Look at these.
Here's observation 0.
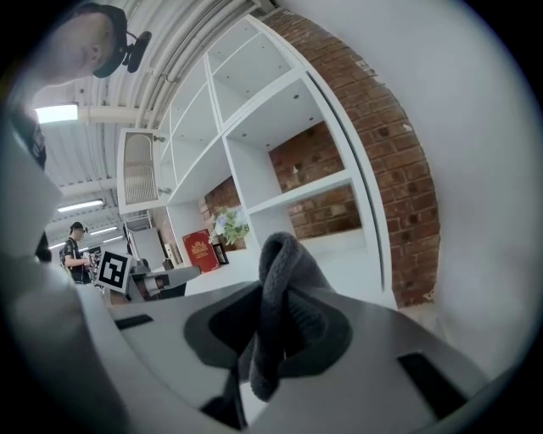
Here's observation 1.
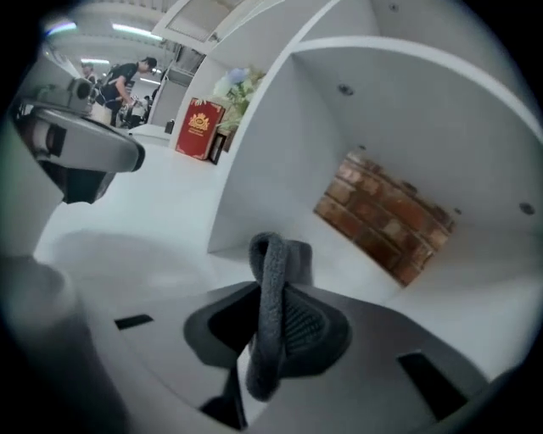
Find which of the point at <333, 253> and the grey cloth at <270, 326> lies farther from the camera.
Of the point at <333, 253> and the grey cloth at <270, 326>, the one farther from the camera is the point at <333, 253>.

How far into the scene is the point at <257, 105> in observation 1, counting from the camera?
The point at <257, 105> in observation 1 lies at roughly 8.1 cm from the camera.

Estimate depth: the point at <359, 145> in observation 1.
The distance between the lens and the point at <359, 145> in observation 1 is 17.4 cm.

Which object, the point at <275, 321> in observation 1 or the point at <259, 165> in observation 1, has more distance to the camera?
From the camera's viewpoint, the farther of the point at <275, 321> in observation 1 and the point at <259, 165> in observation 1 is the point at <259, 165> in observation 1.

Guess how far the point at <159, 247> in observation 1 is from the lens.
The camera depth at the point at <159, 247> in observation 1 is 12.4 cm.

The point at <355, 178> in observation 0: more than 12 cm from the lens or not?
Yes.

